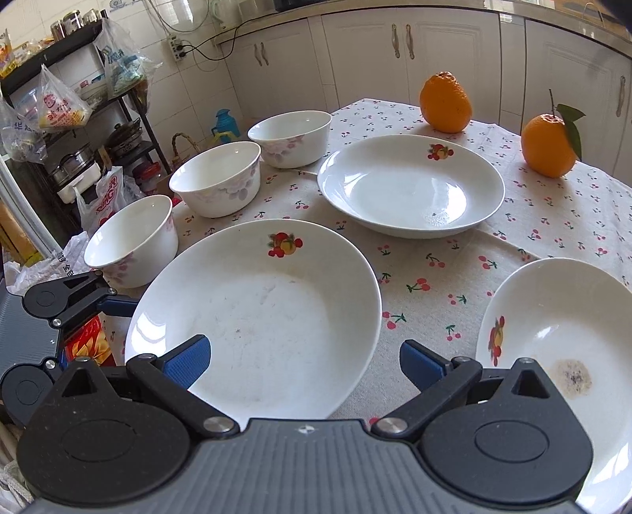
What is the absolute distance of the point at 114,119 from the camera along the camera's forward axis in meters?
1.22

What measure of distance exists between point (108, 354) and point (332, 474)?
1.603ft

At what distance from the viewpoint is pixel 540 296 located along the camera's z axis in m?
0.16

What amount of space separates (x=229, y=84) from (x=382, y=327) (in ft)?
6.43

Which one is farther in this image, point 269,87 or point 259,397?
point 269,87

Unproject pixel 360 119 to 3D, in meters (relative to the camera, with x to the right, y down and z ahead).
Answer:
(0.093, -0.255, 0.445)

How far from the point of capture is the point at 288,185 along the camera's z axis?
0.34 m

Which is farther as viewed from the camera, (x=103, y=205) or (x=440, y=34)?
(x=103, y=205)

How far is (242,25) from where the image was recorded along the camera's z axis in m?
1.16

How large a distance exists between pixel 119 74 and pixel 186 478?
139.7 centimetres

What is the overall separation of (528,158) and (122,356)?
0.50 m

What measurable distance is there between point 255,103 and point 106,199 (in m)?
1.11

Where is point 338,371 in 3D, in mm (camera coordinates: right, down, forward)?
(19, 57, 160)

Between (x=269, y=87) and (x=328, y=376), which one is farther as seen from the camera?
(x=269, y=87)

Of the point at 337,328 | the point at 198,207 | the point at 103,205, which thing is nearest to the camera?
the point at 337,328

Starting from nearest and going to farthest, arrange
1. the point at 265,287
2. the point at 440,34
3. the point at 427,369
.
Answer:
1. the point at 427,369
2. the point at 265,287
3. the point at 440,34

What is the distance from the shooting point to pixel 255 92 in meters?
1.55

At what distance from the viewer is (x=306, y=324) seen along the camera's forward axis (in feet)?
0.66

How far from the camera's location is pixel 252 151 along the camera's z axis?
0.32 m

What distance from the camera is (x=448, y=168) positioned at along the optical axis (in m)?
0.29

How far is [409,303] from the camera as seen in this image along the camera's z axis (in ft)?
0.65

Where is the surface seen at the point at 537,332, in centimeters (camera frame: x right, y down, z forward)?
(15.9, 4.2, 15.3)

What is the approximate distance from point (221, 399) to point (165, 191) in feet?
3.46
